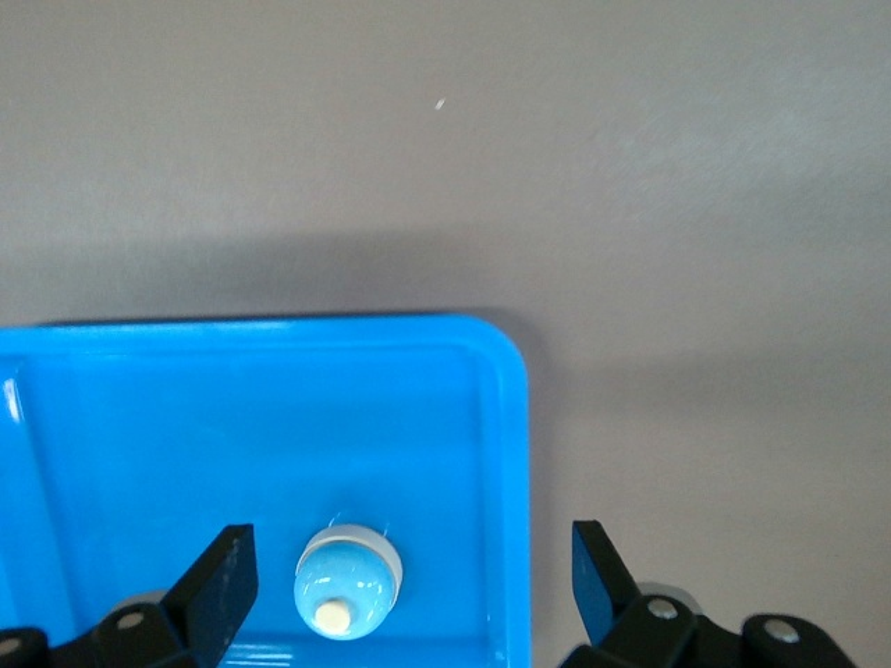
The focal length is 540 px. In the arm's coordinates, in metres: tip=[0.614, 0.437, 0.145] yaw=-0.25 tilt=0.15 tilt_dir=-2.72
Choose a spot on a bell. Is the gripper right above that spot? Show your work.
Bell: at (345, 586)
Going straight down, the gripper lands at: (457, 390)
Gap right in the picture ≈ -0.059 m
Gap up in the picture ≈ -0.104 m
Picture right, in the arm's axes = (cos(yaw), sin(yaw)) = (cos(-0.25), sin(-0.25)) = (0.969, -0.247)
Picture up, in the arm's axes = (-sin(yaw), cos(yaw)) = (0.247, 0.969)
Move = gap right × picture right + gap up × picture up = -0.059 × (0.969, -0.247) + (-0.104) × (0.247, 0.969) = (-0.083, -0.086) m
New position = tip + move = (0.614, 0.437) + (-0.083, -0.086) = (0.531, 0.351) m
Length of the move = √((-0.083)² + (-0.086)²) = 0.120 m
Lined up (within 0.02 m)? 0.120 ≥ 0.02, so no
